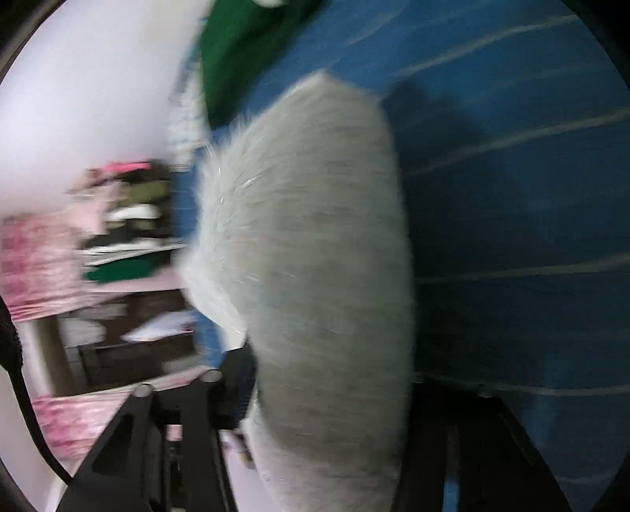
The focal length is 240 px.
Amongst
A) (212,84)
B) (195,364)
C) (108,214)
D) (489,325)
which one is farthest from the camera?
(195,364)

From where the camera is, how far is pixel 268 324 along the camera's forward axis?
93 millimetres

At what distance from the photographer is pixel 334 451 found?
0.081m

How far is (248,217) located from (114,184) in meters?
2.058

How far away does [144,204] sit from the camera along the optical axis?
1.470 metres

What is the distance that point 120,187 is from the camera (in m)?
1.357

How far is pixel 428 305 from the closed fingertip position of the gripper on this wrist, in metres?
0.070

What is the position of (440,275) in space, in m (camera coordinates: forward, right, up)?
(0.127, 0.071, -0.005)

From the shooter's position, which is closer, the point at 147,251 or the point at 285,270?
the point at 285,270

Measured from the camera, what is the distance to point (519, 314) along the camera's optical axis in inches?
3.51

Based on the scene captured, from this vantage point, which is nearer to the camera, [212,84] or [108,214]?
[212,84]

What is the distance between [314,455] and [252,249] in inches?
3.67

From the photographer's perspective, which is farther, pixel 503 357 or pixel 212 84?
pixel 212 84

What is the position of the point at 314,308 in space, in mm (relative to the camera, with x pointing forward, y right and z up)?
(86, 0, -15)

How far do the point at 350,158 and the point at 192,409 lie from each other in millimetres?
111

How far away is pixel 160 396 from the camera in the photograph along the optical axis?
0.074 metres

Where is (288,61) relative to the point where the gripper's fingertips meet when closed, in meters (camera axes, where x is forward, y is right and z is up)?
(0.070, -0.032, 0.268)

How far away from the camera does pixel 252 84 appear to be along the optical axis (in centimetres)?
27.2

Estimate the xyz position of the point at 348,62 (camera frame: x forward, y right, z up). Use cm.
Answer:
(14.2, 2.6, 16.3)

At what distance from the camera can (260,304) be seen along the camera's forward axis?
3.74 inches

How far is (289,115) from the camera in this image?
9.1 centimetres

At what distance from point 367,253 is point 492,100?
4.23 inches

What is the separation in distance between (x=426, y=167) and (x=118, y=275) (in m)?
1.992

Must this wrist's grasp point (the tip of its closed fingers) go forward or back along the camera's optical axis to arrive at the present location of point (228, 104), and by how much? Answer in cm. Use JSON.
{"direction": "forward", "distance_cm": 20.4}

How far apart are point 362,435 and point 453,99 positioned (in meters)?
0.171

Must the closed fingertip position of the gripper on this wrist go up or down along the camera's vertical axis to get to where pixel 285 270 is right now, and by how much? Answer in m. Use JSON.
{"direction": "up", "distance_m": 0.035}

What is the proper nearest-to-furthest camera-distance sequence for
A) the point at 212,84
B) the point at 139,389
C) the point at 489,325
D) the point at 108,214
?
1. the point at 139,389
2. the point at 489,325
3. the point at 212,84
4. the point at 108,214
